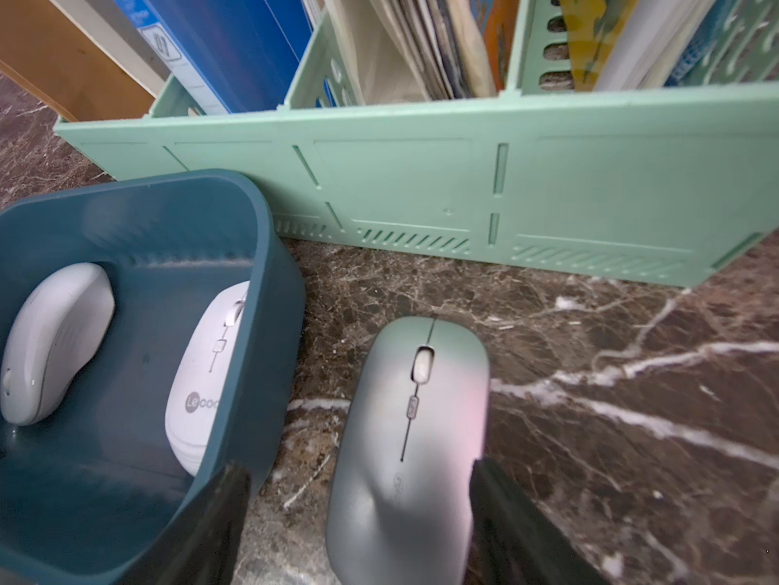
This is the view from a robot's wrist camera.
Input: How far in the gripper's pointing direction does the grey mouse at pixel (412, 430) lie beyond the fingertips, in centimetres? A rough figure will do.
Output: About 3 centimetres.
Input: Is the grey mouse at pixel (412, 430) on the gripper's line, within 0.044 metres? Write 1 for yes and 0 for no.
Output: 1
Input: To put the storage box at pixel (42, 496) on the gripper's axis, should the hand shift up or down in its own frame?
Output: Down.
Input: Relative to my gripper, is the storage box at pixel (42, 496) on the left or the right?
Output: Left.
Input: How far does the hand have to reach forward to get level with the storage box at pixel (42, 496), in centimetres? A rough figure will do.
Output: About 5 centimetres.
